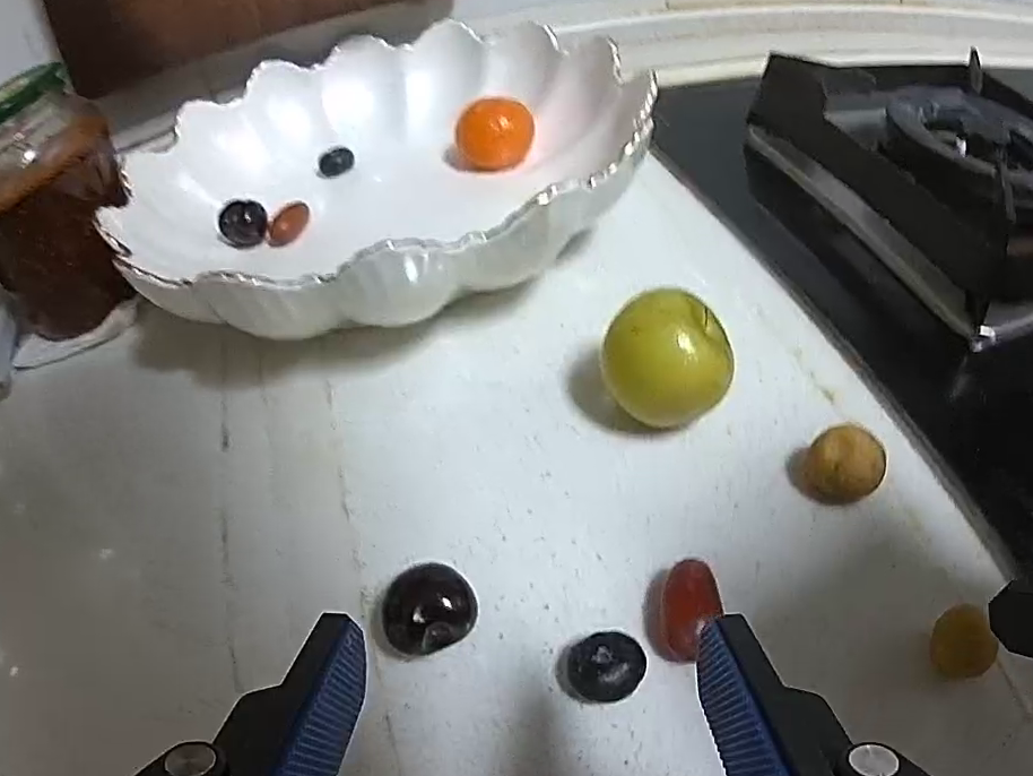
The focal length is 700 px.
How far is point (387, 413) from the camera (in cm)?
27.4
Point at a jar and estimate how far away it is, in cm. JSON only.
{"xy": [31, 210], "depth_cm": 27.0}
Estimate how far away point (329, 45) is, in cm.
40.3
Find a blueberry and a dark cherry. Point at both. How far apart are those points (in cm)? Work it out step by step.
Blueberry: pixel (606, 667), depth ≈ 18.8 cm
Dark cherry: pixel (428, 610), depth ≈ 19.7 cm
Offset across the image ≈ 5.3 cm
Depth offset = 19.7 - 18.8 = 0.9 cm
Distance = √(offset across the image² + depth offset²) = √(5.3² + 0.9²) = 5.4 cm
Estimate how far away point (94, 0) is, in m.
0.297
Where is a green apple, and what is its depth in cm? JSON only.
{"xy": [667, 356], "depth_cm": 22.5}
